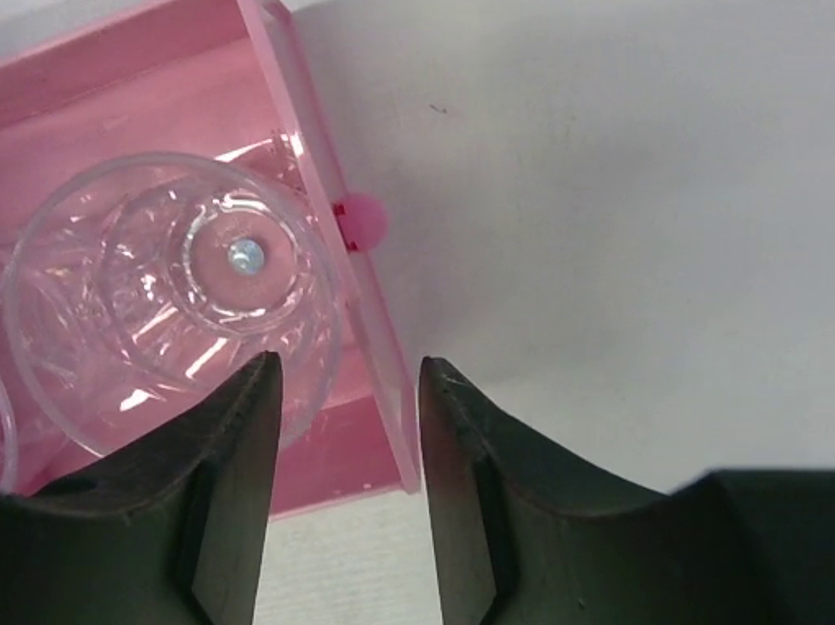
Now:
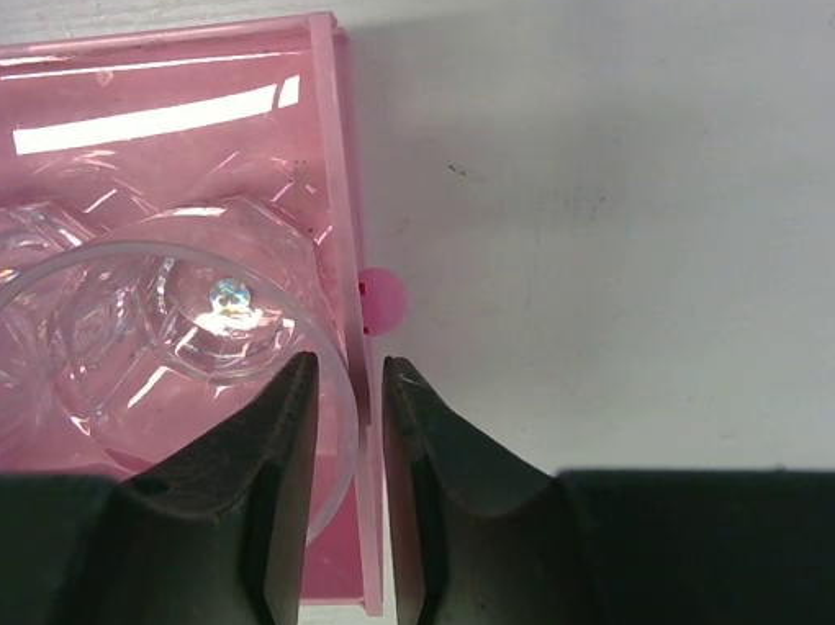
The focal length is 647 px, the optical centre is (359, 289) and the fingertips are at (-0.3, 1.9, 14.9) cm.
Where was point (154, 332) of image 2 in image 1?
[185, 301]
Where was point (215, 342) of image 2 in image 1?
[242, 303]
